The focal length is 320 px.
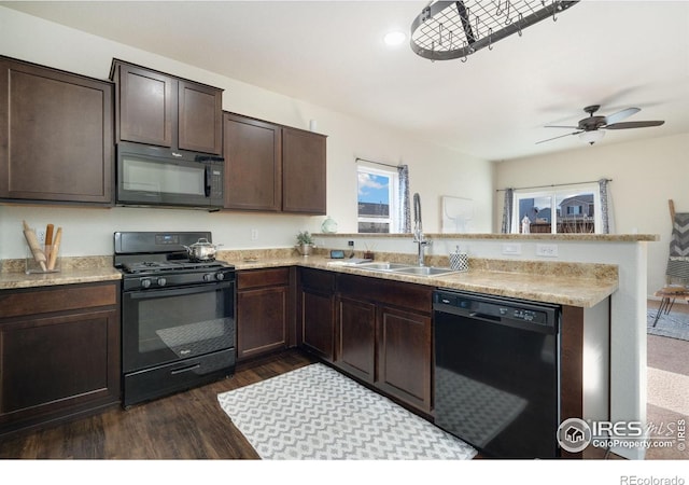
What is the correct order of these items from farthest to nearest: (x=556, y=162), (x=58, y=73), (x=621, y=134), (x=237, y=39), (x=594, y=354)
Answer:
(x=556, y=162) > (x=621, y=134) > (x=237, y=39) > (x=58, y=73) > (x=594, y=354)

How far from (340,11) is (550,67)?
218 cm

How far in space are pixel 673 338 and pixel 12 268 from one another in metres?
6.06

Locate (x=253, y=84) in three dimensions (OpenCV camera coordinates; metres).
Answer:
(-0.98, -1.69, 3.46)

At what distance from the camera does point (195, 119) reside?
2617mm

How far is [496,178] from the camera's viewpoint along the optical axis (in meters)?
7.50

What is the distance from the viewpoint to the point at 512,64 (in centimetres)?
305

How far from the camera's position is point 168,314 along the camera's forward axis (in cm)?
230

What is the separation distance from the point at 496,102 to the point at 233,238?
352cm

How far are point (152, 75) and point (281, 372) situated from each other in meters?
2.53

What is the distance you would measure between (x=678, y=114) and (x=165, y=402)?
6820 millimetres

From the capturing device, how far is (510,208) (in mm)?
7223

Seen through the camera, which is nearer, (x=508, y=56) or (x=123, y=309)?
(x=123, y=309)

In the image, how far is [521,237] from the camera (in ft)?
6.75

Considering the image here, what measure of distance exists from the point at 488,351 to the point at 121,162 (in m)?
2.65

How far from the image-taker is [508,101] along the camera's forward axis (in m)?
3.95

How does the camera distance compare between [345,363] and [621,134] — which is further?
[621,134]

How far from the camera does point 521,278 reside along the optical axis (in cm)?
190

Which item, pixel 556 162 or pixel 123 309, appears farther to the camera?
pixel 556 162

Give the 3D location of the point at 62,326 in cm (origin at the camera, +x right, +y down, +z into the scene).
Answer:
(-168, 50, 193)

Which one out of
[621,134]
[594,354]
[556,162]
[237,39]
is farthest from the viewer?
[556,162]

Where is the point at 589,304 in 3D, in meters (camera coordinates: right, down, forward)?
(0.99, 0.25, 1.30)

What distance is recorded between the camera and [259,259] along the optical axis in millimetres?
3426
